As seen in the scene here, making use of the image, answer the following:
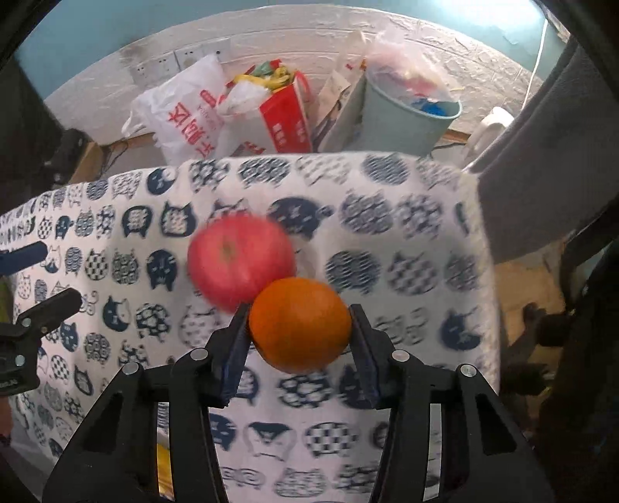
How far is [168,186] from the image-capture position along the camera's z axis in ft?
0.614

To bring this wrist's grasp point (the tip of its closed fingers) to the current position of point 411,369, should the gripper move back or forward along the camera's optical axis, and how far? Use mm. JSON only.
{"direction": "back", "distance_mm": 64}

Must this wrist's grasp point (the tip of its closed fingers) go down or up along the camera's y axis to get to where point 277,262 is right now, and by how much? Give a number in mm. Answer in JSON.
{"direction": "up", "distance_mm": 30}

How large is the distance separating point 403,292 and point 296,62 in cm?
62.8

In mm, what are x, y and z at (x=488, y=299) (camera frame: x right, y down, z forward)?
(150, 39, 142)

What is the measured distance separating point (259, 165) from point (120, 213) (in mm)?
147

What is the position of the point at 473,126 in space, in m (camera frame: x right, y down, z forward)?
(0.632, -0.450, 0.605)

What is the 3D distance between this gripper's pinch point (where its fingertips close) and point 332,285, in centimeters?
5.4

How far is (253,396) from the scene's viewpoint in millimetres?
152

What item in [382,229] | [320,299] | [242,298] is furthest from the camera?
[382,229]

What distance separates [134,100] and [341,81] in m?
0.550

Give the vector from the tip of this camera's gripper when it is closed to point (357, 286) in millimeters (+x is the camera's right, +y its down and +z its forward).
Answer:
(42, -10, 45)

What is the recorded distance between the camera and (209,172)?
0.185 m

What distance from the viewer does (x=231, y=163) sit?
188mm

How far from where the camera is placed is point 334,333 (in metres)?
0.090

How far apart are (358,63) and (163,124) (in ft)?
1.633

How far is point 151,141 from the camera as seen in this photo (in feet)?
2.363

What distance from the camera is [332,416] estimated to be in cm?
14.3

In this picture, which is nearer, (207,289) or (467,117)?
(207,289)

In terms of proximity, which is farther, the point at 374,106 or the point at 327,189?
the point at 374,106

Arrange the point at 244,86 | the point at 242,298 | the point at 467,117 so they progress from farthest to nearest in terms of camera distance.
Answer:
the point at 467,117 > the point at 244,86 > the point at 242,298

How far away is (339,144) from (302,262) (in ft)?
1.788

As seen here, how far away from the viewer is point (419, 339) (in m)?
0.151

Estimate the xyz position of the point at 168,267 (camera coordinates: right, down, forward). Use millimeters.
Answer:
(-110, 14, 179)

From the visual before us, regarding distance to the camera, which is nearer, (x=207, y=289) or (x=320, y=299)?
(x=320, y=299)

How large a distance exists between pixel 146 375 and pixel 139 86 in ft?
2.753

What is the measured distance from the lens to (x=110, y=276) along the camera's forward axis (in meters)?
0.181
